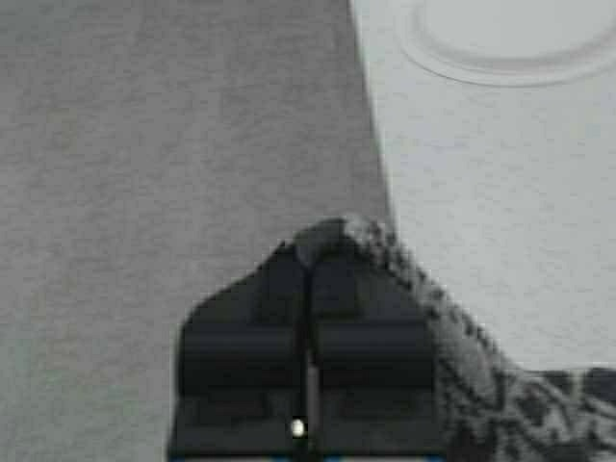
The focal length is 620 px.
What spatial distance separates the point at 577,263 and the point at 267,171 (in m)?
1.399

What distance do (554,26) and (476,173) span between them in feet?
0.617

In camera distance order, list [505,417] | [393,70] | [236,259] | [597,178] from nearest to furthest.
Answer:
[505,417], [597,178], [393,70], [236,259]

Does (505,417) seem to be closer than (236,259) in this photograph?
Yes

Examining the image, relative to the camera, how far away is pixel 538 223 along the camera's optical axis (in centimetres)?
36.4

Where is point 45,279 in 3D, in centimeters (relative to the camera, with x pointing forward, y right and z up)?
(53.5, -24.4, -5.5)

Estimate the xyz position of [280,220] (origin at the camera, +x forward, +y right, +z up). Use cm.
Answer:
(158.6, -12.3, -1.1)

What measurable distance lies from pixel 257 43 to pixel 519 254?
3.808 feet

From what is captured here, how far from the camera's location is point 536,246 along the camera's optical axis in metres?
0.352

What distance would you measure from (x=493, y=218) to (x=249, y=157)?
1.424 metres

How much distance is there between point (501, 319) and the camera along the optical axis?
12.69 inches

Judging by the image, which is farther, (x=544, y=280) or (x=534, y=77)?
(x=534, y=77)

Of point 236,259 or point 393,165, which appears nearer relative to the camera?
point 393,165

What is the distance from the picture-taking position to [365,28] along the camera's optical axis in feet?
1.832

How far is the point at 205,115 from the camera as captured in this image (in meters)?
1.898

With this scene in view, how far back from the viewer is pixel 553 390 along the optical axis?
282mm

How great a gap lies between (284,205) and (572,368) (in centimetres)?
130.4

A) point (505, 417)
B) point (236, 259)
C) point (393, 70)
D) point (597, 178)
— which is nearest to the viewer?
point (505, 417)

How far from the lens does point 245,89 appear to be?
1901 mm

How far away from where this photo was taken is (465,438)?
27.3 centimetres

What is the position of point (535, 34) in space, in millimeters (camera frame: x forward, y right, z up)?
(502, 169, 149)

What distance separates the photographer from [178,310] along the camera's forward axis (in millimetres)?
1406

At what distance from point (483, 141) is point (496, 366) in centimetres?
19.7
